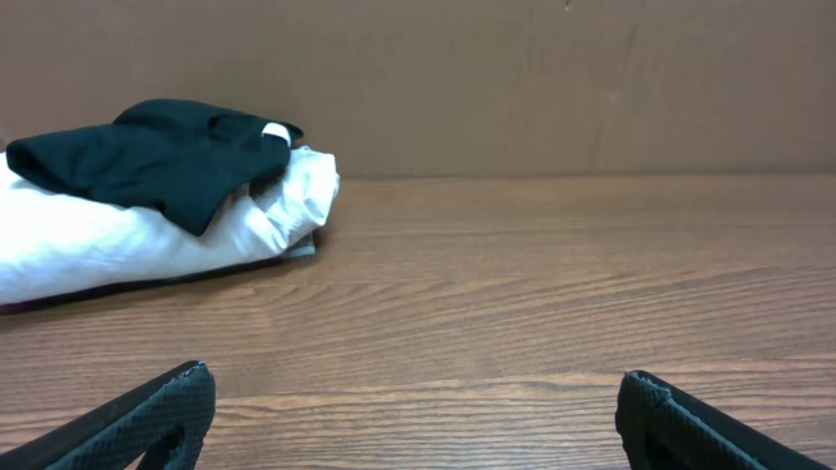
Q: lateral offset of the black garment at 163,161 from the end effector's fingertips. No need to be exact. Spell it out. Left by twenty-three centimetres.
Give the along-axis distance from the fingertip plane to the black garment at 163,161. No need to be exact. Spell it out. Thirty centimetres.
